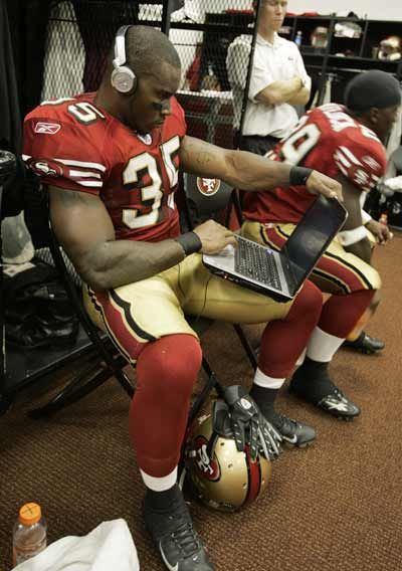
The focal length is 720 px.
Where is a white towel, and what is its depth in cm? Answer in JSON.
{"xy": [88, 552], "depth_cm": 170.5}
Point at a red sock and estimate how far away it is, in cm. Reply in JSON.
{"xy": [163, 401], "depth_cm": 172.6}
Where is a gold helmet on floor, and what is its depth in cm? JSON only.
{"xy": [223, 464], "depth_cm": 192.0}
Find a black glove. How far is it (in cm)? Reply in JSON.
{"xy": [250, 424], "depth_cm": 198.1}
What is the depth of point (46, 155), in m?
1.794
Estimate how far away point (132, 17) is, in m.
2.804
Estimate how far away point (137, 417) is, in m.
1.762
